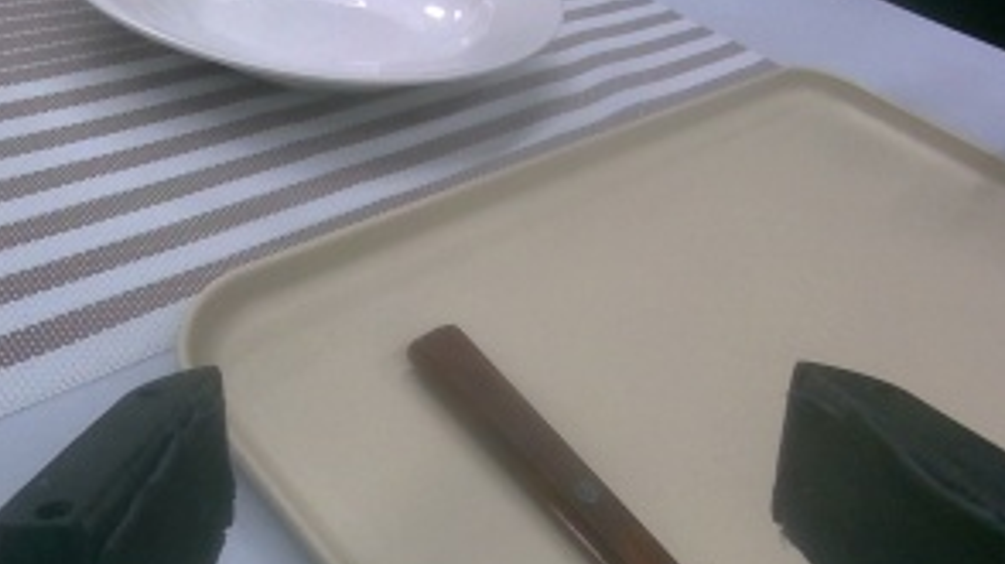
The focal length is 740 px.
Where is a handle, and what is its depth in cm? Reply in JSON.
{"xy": [562, 480], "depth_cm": 18.5}
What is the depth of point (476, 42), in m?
0.320
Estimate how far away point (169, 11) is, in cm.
30.5
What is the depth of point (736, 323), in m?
0.248
